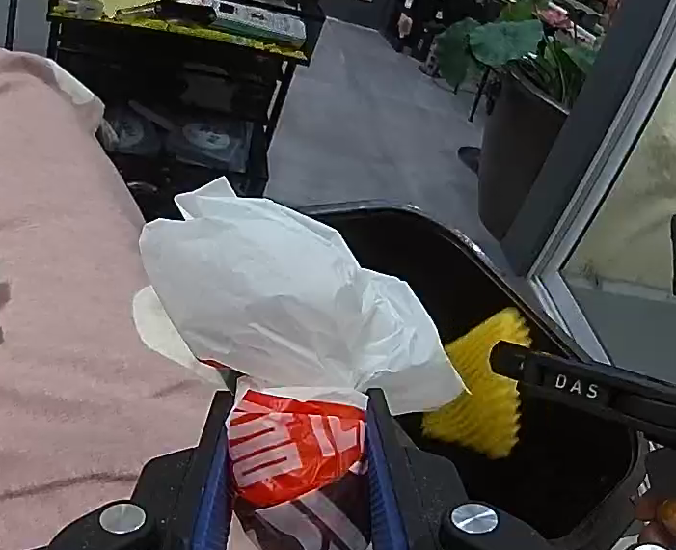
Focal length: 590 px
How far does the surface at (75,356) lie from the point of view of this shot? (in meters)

Roughly 0.200 m.

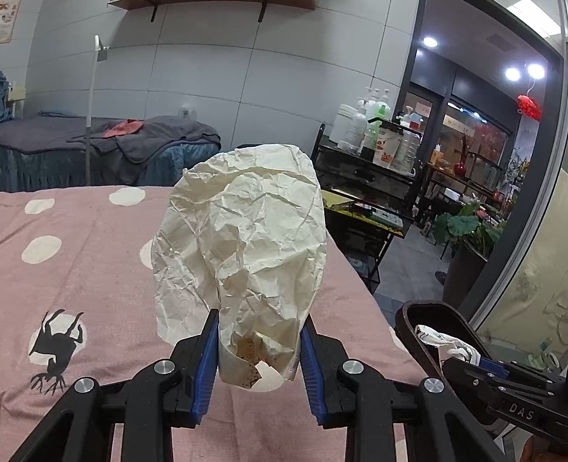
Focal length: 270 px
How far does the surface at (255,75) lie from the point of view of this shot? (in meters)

Roughly 1.202 m.

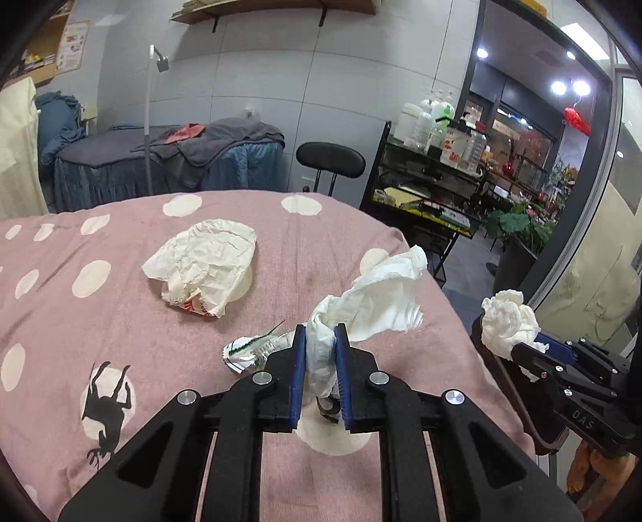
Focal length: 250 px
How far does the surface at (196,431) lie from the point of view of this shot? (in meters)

Roughly 0.055 m.

